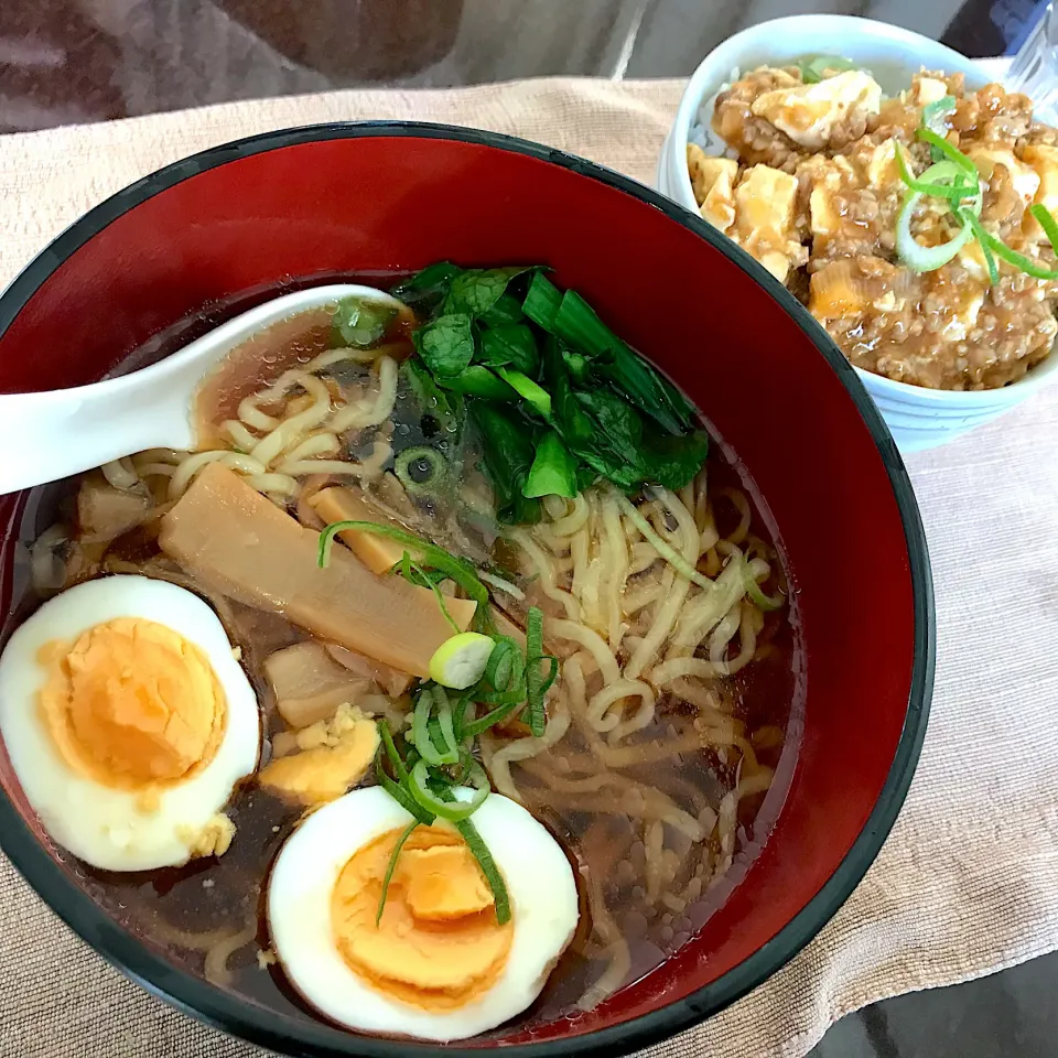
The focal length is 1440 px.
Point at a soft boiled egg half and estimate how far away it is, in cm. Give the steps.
Pixel: (420, 917)
Edges: (268, 910), (574, 926)
Apparent span = √((574 - 268)² + (926 - 910)²) = 306 px
Physical span ≈ 4.9 cm
Depth = focal length · physical span / apparent span = 1440 · 4.9 / 306 = 23.1 cm
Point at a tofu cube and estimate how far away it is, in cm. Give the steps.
Pixel: (818, 106)
Edges: (758, 117), (881, 89)
Apparent span = √((881 - 758)² + (117 - 89)²) = 126 px
Physical span ≈ 2.6 cm
Depth = focal length · physical span / apparent span = 1440 · 2.6 / 126 = 29.7 cm
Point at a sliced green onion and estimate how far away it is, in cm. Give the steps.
Pixel: (424, 550)
Edges: (327, 526), (486, 587)
Apparent span = √((486 - 327)² + (587 - 526)²) = 170 px
Physical span ≈ 3.0 cm
Depth = focal length · physical span / apparent span = 1440 · 3.0 / 170 = 25.4 cm
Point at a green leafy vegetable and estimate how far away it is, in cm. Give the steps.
Pixel: (553, 392)
Edges: (412, 282), (681, 485)
Apparent span = √((681 - 412)² + (485 - 282)²) = 337 px
Physical span ≈ 6.3 cm
Depth = focal length · physical span / apparent span = 1440 · 6.3 / 337 = 26.9 cm
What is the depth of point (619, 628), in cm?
26.8
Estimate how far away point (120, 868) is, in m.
0.229
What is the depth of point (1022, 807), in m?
0.283
